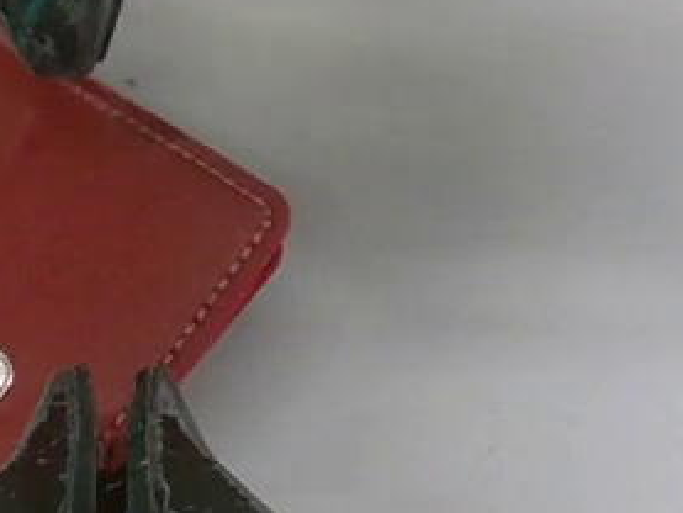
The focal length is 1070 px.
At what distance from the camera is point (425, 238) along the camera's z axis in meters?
0.228

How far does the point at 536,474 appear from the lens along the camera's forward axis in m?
0.230

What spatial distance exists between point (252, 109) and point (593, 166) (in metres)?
0.074

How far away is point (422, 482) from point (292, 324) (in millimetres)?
42

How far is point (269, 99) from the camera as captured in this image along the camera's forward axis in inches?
8.69

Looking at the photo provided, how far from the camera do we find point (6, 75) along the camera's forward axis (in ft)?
0.603

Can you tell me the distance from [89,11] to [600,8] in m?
0.138

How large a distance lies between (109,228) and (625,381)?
11.9 cm

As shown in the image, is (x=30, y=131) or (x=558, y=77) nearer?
(x=30, y=131)

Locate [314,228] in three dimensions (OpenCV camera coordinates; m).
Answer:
(-0.006, -0.006, 0.221)

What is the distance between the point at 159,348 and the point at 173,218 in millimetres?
22

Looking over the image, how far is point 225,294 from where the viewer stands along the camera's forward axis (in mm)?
174

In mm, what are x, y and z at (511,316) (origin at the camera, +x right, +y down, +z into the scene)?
(34, 13, 232)

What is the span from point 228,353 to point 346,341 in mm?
25

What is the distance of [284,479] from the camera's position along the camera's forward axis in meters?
0.214

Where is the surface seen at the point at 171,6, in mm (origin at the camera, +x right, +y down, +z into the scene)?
(-35, -51, 216)

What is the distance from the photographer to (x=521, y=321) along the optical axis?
0.232m

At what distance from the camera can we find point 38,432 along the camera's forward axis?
0.365ft

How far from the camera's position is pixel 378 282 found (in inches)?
8.82
